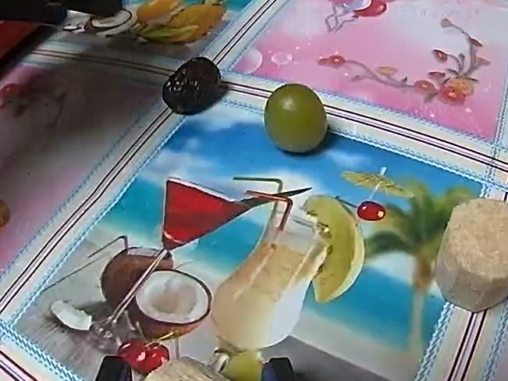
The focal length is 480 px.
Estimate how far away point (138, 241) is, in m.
0.172
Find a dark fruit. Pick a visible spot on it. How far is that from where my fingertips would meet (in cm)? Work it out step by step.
Where the fingertips would meet: at (197, 380), depth ≈ 12.9 cm
Dark fruit: at (190, 89), depth ≈ 19.6 cm
Ahead = object depth - fingertip depth = 19.6 - 12.9 = 6.7 cm
Right of the fingertips ≈ -0.2 cm
Down from the fingertips ≈ -10.4 cm
Total distance = √(ahead² + right² + down²) = √(6.7² + (-0.2)² + (-10.4)²) = 12.4 cm
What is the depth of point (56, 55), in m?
0.266
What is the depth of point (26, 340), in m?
0.159
